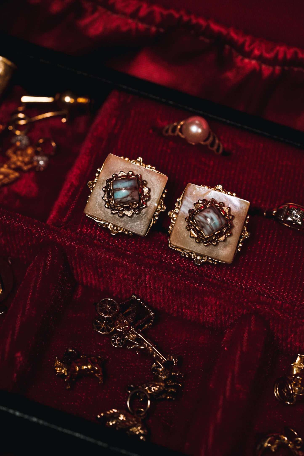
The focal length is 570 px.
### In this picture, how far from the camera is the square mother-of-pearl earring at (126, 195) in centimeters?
Approx. 18.1 centimetres.

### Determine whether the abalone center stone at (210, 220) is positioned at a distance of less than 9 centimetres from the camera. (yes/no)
No.

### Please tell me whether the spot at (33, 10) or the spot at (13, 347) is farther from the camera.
The spot at (33, 10).

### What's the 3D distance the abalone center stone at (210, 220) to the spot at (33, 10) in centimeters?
Approx. 11.8 centimetres.

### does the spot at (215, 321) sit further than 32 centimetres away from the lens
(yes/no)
No.

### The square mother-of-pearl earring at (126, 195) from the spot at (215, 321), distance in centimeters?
Approx. 5.1 centimetres.

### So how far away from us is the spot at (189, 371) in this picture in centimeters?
Approx. 18.6 centimetres.

